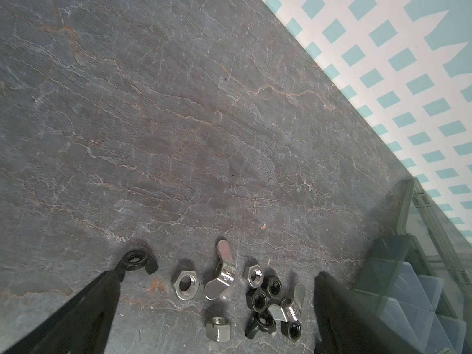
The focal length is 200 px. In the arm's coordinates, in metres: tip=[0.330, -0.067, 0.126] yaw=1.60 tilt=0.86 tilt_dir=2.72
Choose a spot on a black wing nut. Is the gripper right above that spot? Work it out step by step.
Black wing nut: pixel (136, 260)
Where the gripper would land: (160, 258)
Offset right in the image ≈ -0.023 m
Offset up in the image ≈ 0.000 m
Image right, in the arm's axes = (cos(yaw), sin(yaw)) = (cos(1.60), sin(1.60)) = (-0.029, 1.000)
Image up, in the arm's axes = (-sin(yaw), cos(yaw)) = (-1.000, -0.029)
Move = offset right * image right + offset up * image up = -0.023 * (-0.029, 1.000) + 0.000 * (-1.000, -0.029) = (0.001, -0.023) m
New position = tip + move = (0.330, -0.067) + (0.001, -0.023) = (0.331, -0.090) m
Length of the move = sqrt(0.001^2 + (-0.023)^2) = 0.023 m
Lined up (within 0.02 m)? 0.023 >= 0.02, so no
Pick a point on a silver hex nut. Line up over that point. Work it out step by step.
Silver hex nut: pixel (186, 280)
Where the gripper would land: (160, 258)
Offset right in the image ≈ 0.026 m
Offset up in the image ≈ -0.021 m
Image right, in the arm's axes = (cos(yaw), sin(yaw)) = (cos(1.60), sin(1.60)) = (-0.029, 1.000)
Image up, in the arm's axes = (-sin(yaw), cos(yaw)) = (-1.000, -0.029)
Move = offset right * image right + offset up * image up = 0.026 * (-0.029, 1.000) + (-0.021) * (-1.000, -0.029) = (0.020, 0.027) m
New position = tip + move = (0.330, -0.067) + (0.020, 0.027) = (0.350, -0.040) m
Length of the move = sqrt(0.020^2 + 0.027^2) = 0.034 m
Lined up already (within 0.02 m)? 0.034 >= 0.02, so no
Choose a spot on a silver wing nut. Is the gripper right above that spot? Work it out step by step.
Silver wing nut: pixel (220, 275)
Where the gripper would land: (160, 258)
Offset right in the image ≈ 0.058 m
Offset up in the image ≈ -0.017 m
Image right, in the arm's axes = (cos(yaw), sin(yaw)) = (cos(1.60), sin(1.60)) = (-0.029, 1.000)
Image up, in the arm's axes = (-sin(yaw), cos(yaw)) = (-1.000, -0.029)
Move = offset right * image right + offset up * image up = 0.058 * (-0.029, 1.000) + (-0.017) * (-1.000, -0.029) = (0.015, 0.058) m
New position = tip + move = (0.330, -0.067) + (0.015, 0.058) = (0.345, -0.009) m
Length of the move = sqrt(0.015^2 + 0.058^2) = 0.060 m
Lined up (within 0.02 m)? 0.060 >= 0.02, so no
